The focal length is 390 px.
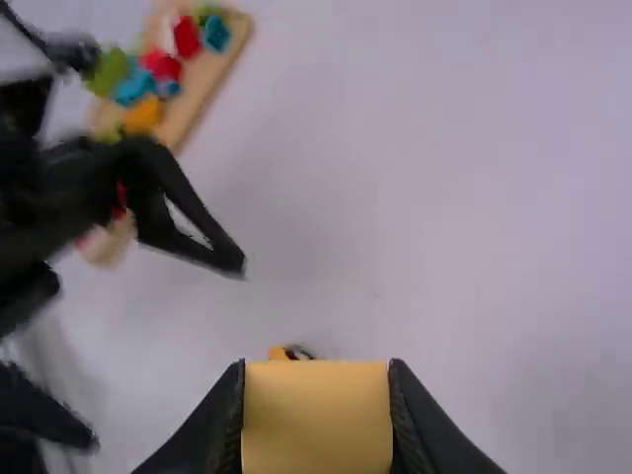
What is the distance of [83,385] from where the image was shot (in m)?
0.453

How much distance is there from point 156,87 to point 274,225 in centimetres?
31.0

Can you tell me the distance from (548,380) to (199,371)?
0.924 feet

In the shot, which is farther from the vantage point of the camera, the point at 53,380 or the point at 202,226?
the point at 53,380

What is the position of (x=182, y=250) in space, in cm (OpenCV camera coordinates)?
(-7.4, 0.5, 21.2)

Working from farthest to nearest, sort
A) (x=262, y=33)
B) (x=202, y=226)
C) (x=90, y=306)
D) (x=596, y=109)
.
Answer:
(x=90, y=306), (x=262, y=33), (x=596, y=109), (x=202, y=226)

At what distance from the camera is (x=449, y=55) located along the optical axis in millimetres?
313

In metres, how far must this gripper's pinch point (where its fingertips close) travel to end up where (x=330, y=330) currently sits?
0.206

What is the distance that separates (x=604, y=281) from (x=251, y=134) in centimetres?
33.9

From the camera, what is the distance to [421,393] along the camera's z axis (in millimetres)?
74

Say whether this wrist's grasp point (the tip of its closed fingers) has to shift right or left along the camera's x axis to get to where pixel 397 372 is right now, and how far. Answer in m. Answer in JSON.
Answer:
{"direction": "right", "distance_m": 0.017}

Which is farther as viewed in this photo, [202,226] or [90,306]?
[90,306]

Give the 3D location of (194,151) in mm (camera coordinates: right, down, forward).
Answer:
(-149, -109, 469)

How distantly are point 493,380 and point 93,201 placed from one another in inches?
9.45

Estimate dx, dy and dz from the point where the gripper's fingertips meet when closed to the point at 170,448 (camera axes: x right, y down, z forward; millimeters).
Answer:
(-23, -4, -37)

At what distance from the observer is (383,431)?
79 mm

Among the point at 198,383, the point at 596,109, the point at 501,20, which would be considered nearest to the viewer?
the point at 596,109

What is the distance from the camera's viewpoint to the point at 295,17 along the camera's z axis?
0.438 metres

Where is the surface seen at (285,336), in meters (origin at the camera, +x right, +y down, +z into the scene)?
(-0.026, 0.078, 0.319)

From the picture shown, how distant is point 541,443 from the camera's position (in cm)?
20.7

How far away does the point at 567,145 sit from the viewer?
0.245 meters

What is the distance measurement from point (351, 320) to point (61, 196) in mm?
201

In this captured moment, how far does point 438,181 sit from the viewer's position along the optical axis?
28.5 centimetres

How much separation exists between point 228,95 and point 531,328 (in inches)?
15.86

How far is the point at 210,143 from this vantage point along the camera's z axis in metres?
0.455

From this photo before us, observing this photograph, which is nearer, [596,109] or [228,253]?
[228,253]

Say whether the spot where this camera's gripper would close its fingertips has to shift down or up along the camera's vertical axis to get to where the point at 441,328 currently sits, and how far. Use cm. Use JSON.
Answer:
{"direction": "down", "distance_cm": 2.2}
